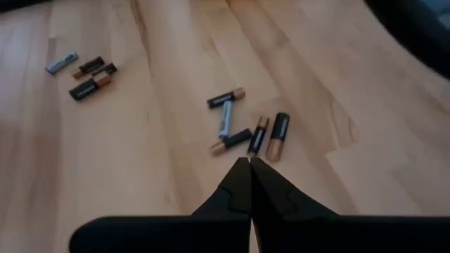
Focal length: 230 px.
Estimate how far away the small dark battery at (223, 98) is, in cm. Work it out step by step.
True size: about 4.4 cm
Edges: (208, 105), (245, 91)
Size in the image = sqrt((245 - 208)^2 + (105 - 91)^2) = 40 px
Depth = focal length * true size / size in the image = 230 * 4.4 / 40 = 25.3 cm
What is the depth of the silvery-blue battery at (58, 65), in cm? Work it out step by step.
True size: about 4.3 cm
Edges: (48, 72), (76, 54)
Size in the image = sqrt((76 - 48)^2 + (72 - 54)^2) = 33 px
Depth = focal length * true size / size in the image = 230 * 4.3 / 33 = 30.0 cm
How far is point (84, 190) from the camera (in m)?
0.214
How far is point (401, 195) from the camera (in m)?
0.189
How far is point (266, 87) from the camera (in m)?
0.260
